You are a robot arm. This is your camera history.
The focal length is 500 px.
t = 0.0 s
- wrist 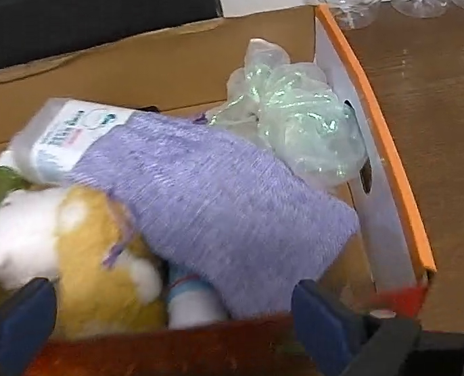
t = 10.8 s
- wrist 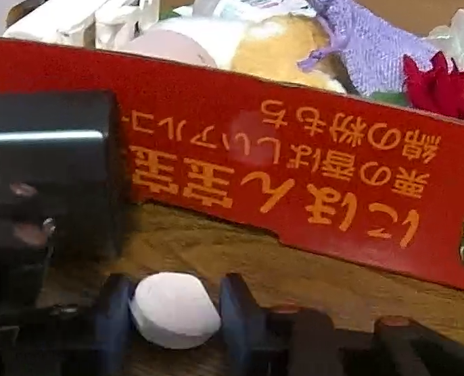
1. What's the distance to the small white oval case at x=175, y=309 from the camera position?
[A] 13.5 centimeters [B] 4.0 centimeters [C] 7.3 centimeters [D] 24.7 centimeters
A
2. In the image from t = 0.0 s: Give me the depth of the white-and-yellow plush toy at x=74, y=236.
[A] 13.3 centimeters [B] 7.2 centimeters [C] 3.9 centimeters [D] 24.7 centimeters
D
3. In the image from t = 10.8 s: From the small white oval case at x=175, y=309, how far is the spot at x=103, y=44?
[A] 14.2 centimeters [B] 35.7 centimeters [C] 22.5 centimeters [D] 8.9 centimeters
A
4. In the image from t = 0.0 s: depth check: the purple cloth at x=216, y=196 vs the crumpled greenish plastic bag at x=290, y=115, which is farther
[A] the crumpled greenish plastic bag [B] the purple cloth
A
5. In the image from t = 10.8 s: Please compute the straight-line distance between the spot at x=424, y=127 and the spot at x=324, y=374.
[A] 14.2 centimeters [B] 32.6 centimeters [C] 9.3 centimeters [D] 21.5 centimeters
C
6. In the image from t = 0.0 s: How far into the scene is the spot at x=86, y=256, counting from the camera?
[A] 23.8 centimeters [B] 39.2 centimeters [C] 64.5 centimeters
A
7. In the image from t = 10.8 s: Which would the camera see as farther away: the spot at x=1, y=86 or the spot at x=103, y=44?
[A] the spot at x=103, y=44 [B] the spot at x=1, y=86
A
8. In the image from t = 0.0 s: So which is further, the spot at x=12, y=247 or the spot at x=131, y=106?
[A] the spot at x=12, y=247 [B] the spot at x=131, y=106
B
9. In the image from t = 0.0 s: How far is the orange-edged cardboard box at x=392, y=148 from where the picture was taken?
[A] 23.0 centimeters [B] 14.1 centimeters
A
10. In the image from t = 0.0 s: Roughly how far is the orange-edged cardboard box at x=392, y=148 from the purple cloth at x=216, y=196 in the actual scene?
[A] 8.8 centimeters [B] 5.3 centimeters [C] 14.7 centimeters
A
